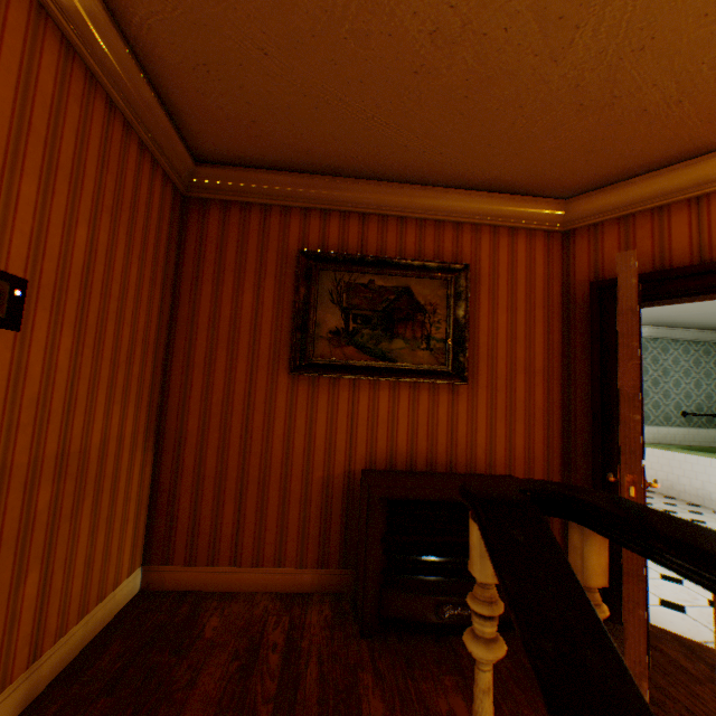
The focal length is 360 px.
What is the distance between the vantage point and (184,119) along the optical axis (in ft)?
7.73

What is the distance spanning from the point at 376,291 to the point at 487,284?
945mm

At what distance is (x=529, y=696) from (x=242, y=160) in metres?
3.79

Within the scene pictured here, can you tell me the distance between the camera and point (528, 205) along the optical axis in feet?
9.87

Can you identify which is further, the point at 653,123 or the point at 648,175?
the point at 648,175

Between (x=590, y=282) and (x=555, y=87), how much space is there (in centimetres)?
141

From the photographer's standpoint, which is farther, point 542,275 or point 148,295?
point 542,275

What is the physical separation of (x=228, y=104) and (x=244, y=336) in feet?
4.98

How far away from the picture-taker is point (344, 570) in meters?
2.69

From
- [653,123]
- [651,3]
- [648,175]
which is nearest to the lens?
[651,3]

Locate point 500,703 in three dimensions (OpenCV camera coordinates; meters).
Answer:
(0.70, 1.70, 1.76)

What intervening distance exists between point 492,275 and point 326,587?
2.79 m

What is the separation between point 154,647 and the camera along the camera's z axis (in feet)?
6.57

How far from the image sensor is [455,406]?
289 cm

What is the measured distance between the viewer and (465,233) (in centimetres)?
304

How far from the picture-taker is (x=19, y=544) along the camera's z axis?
152 cm

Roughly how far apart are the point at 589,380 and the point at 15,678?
12.3ft

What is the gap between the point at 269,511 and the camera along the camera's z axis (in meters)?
2.69

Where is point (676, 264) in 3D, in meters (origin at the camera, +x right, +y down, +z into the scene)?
(2.25, -0.66, 2.54)

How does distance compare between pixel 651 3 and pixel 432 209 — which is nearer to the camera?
pixel 651 3

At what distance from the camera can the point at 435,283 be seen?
296 cm

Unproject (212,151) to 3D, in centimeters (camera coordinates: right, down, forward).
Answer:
(-109, -154, 266)

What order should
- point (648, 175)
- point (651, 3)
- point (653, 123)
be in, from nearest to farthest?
point (651, 3) → point (653, 123) → point (648, 175)
